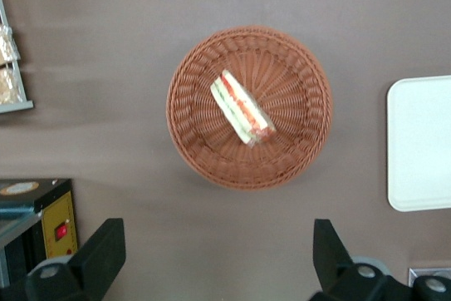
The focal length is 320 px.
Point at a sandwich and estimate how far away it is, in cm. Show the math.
Position in the image: (242, 111)
Opposite edges: (226, 117), (252, 98)
Size in the image = √((252 - 226)² + (117 - 98)²) = 32 px
Actual size ≈ 5.3 cm
Distance from the camera = focal length · actual size / size in the image = 320 · 5.3 / 32 = 53.0 cm
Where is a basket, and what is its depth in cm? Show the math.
Position in the image: (301, 83)
Opposite edges: (190, 166), (307, 49)
Size in the image = √((307 - 190)² + (166 - 49)²) = 165 px
Actual size ≈ 29.3 cm
Distance from the camera = focal length · actual size / size in the image = 320 · 29.3 / 165 = 56.8 cm
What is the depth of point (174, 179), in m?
0.650
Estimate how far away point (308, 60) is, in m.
0.549
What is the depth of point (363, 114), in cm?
62.4
